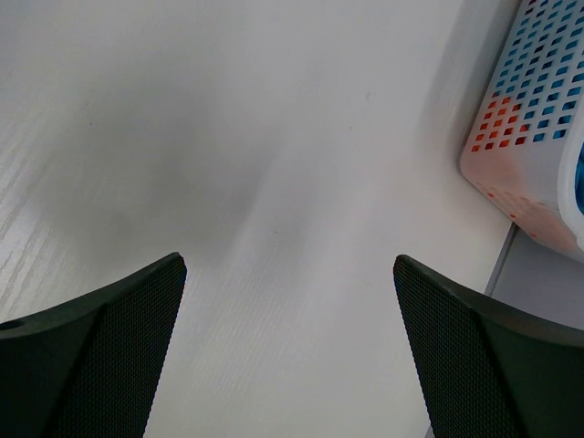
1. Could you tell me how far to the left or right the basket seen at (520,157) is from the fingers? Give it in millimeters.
It comes to 163 mm right.
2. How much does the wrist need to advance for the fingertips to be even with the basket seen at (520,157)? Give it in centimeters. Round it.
Something like 11 cm.
